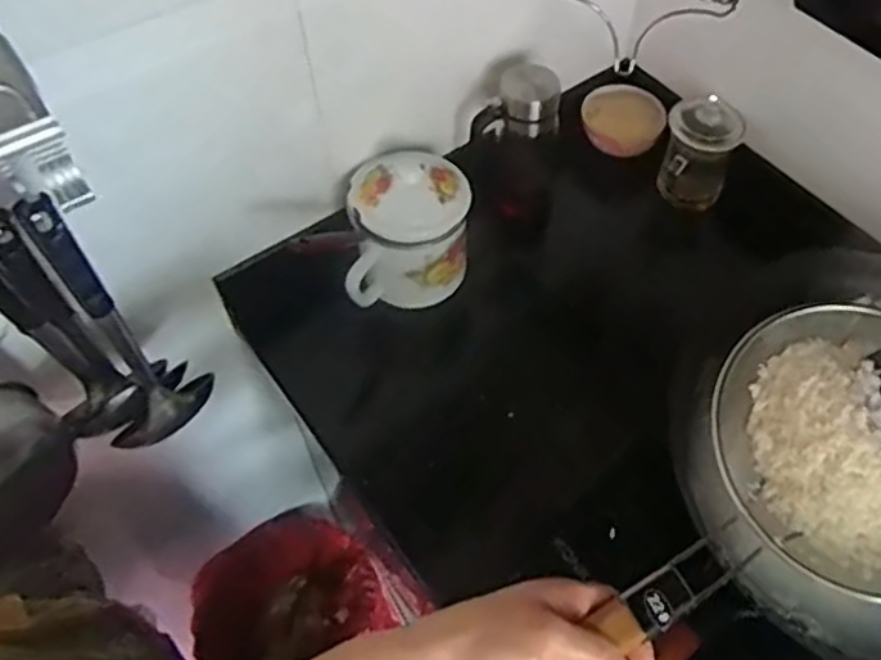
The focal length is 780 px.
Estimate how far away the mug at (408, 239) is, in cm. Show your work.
Opposite edges: (407, 149), (407, 310)
Physical span: about 17.5 cm
Span in the image = 310 - 149 = 161 px
Distance = focal length * physical span / span in the image = 780 * 17.5 / 161 = 84.8 cm
